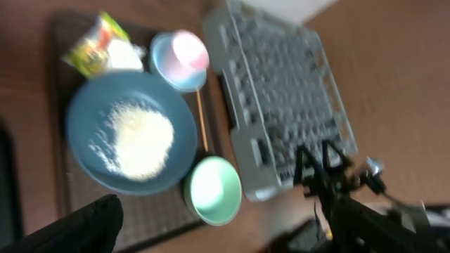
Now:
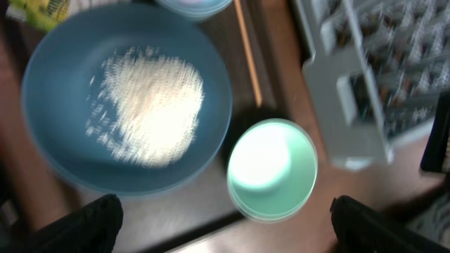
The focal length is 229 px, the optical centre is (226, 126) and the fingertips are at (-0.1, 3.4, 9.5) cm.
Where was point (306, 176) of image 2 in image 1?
[234, 198]
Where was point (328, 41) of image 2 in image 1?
[246, 118]
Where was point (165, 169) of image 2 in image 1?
[145, 183]
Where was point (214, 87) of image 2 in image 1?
[182, 134]
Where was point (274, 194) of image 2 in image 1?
[214, 212]
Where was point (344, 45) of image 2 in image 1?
[254, 122]
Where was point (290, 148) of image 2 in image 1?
[224, 180]
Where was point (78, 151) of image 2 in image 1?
[86, 159]
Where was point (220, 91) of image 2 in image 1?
[188, 135]
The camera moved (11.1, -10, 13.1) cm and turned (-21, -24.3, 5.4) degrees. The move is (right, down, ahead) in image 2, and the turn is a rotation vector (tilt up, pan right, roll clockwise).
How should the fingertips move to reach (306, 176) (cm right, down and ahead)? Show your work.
Match in image 1: (234, 198)
Lens distortion: small
Corrected for the turn = (234, 198) rotated by (21, 24.3, -5.4) degrees = (341, 108)
Shift in y = 108 - 176 = -68 px
Pixels from centre = 108 - 126 = -18 px
Depth = (focal length * move down - pixels from centre * move ahead) / shift = (229 * (-10) - (-18) * 13.1) / (-68) = (-2290 - (-235.8)) / (-68) = -2054.2 / (-68) = 30.2 cm
Right of the camera = (x - centre x) * depth / focal length = (306 - 226) * 30.2 / 229 = 10.6 cm
Down from the camera = (y - centre y) * depth / focal length = (176 - 126) * 30.2 / 229 = 6.6 cm
From the fingertips = (right, down, depth) - fingertips = (10.6, 6.6, 30.2) - (-0.1, 3.4, 9.5) = (10.7, 3.2, 20.7) cm
Between the fingers? no
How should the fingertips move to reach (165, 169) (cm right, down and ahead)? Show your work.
Match in image 1: (145, 183)
Lens distortion: small
Corrected for the turn = (145, 183) rotated by (21, 24.3, -5.4) degrees = (248, 98)
Shift in x = 248 - 165 = 83 px
Pixels from centre = 248 - 226 = 22 px
Depth = (focal length * move right - pixels from centre * move ahead) / shift = (229 * 11.1 - 22 * 13.1) / 83 = (2541.9 - 288.2) / 83 = 2253.7 / 83 = 27.2 cm
Right of the camera = (x - centre x) * depth / focal length = (165 - 226) * 27.2 / 229 = -7.2 cm
Down from the camera = (y - centre y) * depth / focal length = (169 - 126) * 27.2 / 229 = 5.1 cm
From the fingertips = (right, down, depth) - fingertips = (-7.2, 5.1, 27.2) - (-0.1, 3.4, 9.5) = (-7.1, 1.7, 17.7) cm
Between the fingers? no
